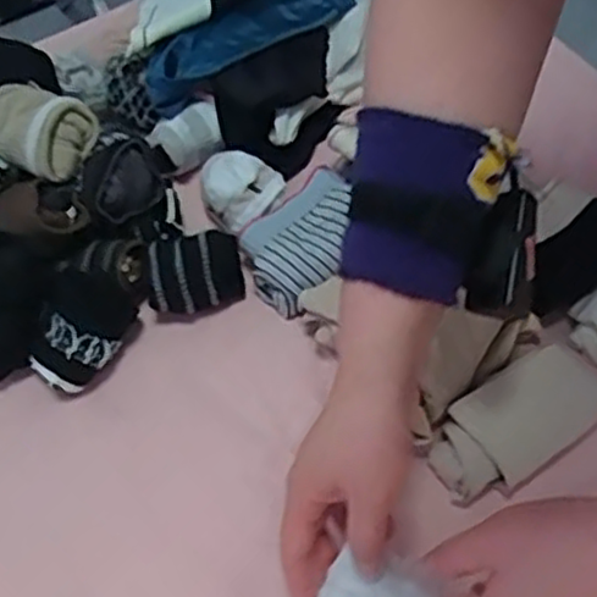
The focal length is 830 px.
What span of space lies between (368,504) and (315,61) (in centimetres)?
41.8

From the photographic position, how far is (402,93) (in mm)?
405

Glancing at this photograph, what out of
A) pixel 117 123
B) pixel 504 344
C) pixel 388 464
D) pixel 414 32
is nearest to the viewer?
pixel 414 32

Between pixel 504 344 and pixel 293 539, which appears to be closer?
pixel 293 539

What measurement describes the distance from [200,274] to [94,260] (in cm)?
8.1

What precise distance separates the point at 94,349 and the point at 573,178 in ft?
1.381

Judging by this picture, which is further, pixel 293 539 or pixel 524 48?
pixel 293 539

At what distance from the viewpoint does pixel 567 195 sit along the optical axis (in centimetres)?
70.8

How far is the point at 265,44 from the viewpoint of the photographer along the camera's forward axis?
712 millimetres

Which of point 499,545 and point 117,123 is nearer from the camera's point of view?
point 499,545

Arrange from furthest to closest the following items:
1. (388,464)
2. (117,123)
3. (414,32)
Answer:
(117,123)
(388,464)
(414,32)

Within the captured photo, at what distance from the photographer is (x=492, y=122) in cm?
41.3

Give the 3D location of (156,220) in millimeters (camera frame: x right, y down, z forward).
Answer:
(-112, -62, 666)

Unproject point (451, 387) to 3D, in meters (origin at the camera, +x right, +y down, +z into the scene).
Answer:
(0.106, 0.062, 0.577)

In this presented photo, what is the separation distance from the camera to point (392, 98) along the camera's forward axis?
16.16 inches

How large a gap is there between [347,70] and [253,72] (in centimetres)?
9.1

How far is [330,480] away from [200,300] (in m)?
0.243

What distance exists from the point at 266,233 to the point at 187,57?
0.558 feet

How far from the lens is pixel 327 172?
66.9cm

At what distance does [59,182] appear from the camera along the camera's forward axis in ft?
2.056

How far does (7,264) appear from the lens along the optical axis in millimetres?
604

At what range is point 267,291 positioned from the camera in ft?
2.110

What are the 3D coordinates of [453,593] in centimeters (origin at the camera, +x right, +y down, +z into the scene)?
(8.9, 17.0, 47.6)
